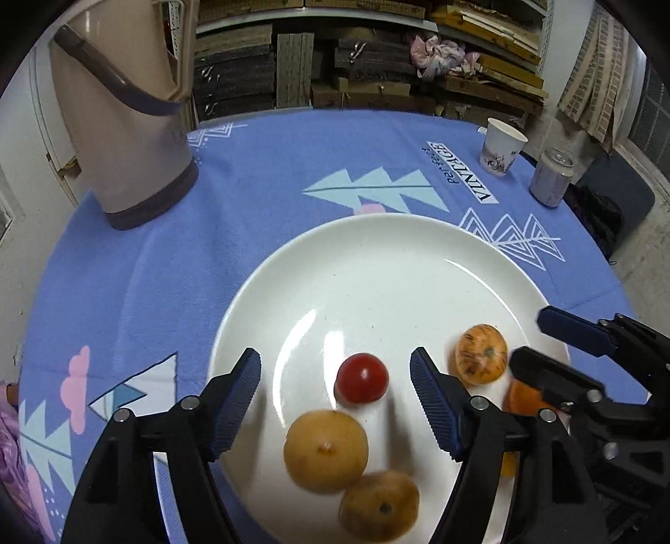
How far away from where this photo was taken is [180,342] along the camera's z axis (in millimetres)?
172

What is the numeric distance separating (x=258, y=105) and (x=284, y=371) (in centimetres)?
126.2

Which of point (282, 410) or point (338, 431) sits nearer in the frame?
point (338, 431)

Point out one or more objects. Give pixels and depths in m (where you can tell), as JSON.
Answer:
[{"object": "thermos", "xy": [122, 117]}, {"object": "white plate", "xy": [377, 260], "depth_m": 0.204}, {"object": "table", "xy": [260, 209], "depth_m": 0.258}, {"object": "blue-clothed bench", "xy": [260, 176], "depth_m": 0.294}, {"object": "paper cup", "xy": [500, 146], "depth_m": 0.298}, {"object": "striped fruit", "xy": [481, 354], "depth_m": 0.139}]

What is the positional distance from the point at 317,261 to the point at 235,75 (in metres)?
1.191

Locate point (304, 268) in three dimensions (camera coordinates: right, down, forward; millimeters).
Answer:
(-23, -12, 184)

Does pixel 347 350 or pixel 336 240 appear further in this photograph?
pixel 336 240

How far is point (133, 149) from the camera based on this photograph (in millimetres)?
183

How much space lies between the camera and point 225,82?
813 mm

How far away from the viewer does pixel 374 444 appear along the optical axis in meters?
0.136

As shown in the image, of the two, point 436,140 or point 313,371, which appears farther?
point 436,140

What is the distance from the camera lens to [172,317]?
0.184m

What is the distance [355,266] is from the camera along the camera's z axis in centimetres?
20.0

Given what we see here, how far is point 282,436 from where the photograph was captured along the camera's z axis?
13.4 cm

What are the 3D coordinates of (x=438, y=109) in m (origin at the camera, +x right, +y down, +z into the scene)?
(0.523, -0.899, 1.014)

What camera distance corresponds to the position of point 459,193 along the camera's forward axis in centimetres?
29.5

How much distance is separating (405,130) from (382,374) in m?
0.433

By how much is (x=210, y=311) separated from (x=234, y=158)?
246 mm
